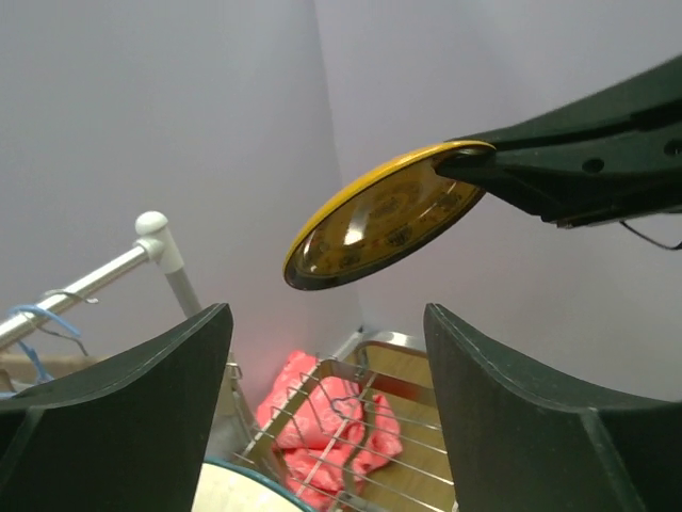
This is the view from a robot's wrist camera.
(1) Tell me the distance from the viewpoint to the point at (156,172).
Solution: around 24.2 inches
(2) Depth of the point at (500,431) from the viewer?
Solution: around 3.2 inches
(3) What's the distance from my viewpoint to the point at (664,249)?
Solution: around 25.9 inches
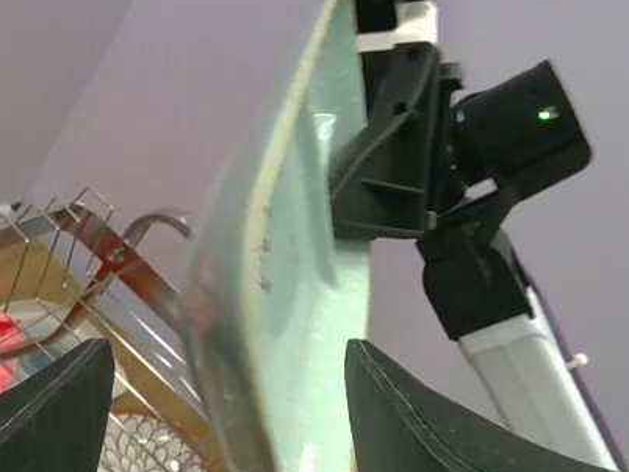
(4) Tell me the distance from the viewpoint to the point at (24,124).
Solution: around 34.0 inches
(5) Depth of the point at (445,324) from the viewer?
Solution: around 16.7 inches
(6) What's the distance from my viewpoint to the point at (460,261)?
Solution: around 15.9 inches
